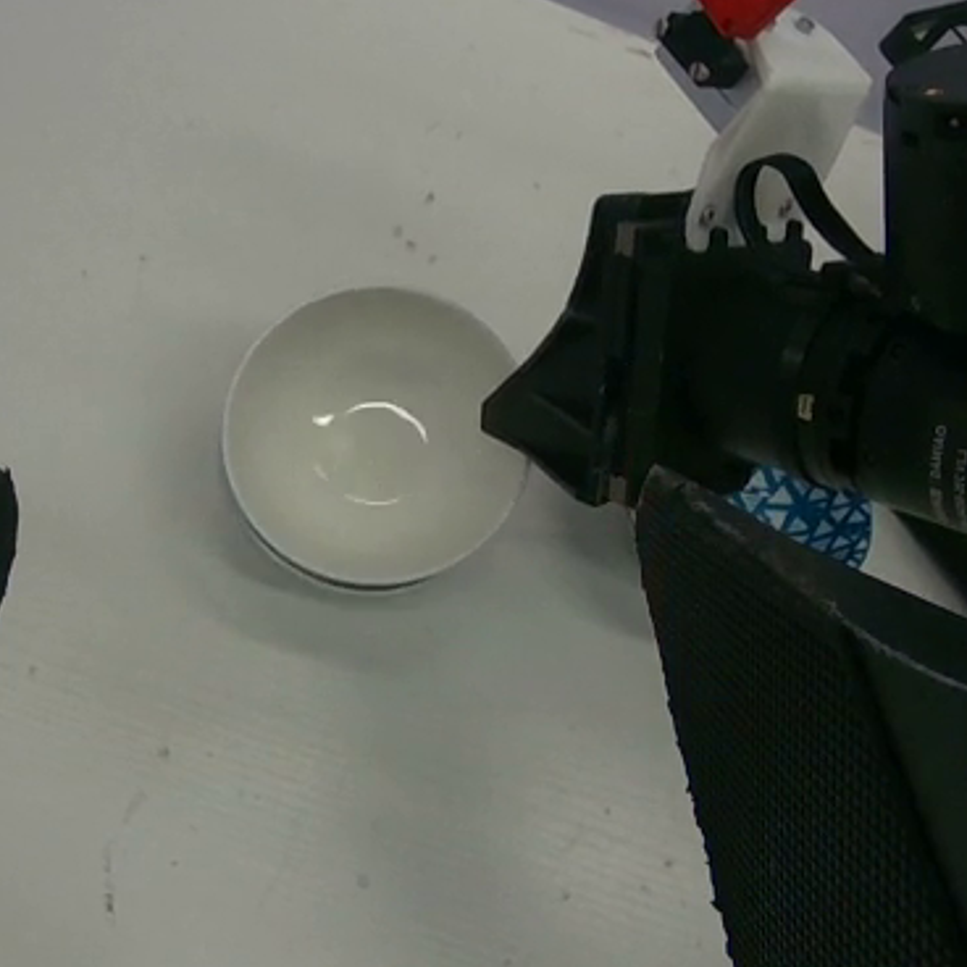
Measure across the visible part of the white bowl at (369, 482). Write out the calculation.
True span ≈ 12.0 cm
Edge pixels: (353, 290), (391, 587)
Span in pixels = √((391 − 353)² + (587 − 290)²) = 299 px
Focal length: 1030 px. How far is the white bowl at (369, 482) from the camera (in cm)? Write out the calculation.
Distance = focal length × true span ÷ span in pixels = 1030 × 12.0 ÷ 299 = 41.3 cm
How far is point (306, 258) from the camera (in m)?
0.533
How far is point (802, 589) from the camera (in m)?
0.095
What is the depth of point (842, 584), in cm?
9.7
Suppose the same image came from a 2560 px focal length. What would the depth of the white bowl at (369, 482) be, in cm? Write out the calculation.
Distance = focal length × true span ÷ span in pixels = 2560 × 12.0 ÷ 299 = 102.7 cm
